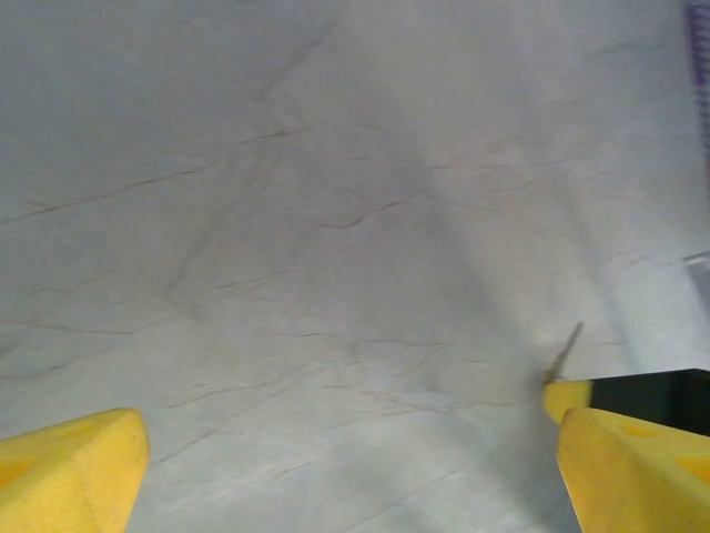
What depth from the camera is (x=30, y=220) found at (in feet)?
0.48

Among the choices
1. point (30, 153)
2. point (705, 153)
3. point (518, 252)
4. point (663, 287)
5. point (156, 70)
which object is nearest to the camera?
point (30, 153)

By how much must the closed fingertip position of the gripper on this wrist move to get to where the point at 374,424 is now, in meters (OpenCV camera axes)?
(0.012, 0.042, 0.120)

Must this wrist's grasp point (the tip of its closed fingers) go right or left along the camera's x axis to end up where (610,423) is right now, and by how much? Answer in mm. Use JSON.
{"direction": "right", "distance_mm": 48}

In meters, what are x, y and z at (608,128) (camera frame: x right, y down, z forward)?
(0.211, -0.113, 0.350)

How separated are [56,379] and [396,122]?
19.1 cm

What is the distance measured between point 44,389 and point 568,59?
37.9cm

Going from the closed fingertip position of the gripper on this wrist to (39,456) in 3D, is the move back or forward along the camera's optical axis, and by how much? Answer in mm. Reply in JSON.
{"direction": "back", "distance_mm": 23}

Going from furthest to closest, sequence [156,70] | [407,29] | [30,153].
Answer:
1. [407,29]
2. [156,70]
3. [30,153]

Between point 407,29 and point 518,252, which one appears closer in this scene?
point 407,29

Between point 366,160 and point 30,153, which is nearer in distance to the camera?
point 30,153

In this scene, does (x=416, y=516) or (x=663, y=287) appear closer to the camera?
(x=416, y=516)

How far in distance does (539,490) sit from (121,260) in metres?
0.28

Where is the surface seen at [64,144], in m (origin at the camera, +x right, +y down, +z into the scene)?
(-0.100, -0.043, 0.152)

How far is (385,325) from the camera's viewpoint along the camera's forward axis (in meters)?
0.22

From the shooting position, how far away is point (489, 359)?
0.850ft

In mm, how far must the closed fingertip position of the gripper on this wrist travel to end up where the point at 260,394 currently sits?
100

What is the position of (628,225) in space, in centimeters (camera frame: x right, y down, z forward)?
(23.1, -3.5, 35.7)

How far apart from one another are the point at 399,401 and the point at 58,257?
16.3 cm

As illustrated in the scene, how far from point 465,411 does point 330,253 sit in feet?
0.40

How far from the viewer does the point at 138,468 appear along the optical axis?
91 millimetres

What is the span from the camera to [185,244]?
17.2cm

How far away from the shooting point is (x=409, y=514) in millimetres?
221

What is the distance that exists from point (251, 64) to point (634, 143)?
341 millimetres

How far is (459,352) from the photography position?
0.25 metres

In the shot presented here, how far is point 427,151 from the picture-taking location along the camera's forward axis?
0.24 metres

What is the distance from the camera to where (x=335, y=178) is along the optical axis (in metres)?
0.21
